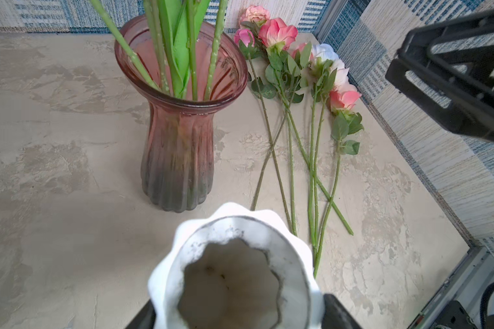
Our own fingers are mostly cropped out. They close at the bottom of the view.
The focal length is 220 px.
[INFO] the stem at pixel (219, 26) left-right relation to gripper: Left.
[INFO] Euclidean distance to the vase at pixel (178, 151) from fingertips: 7in.
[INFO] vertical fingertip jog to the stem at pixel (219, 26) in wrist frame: Up: 5in.
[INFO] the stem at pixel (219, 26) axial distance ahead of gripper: 6in.
